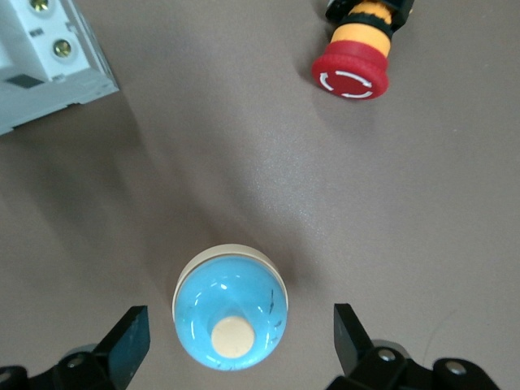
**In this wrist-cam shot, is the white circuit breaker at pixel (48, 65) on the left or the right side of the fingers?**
left

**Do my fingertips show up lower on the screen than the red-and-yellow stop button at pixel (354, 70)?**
yes

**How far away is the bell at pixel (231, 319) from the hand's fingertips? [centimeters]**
2.1

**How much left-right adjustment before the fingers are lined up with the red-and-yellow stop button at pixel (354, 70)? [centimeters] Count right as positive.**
+5.3

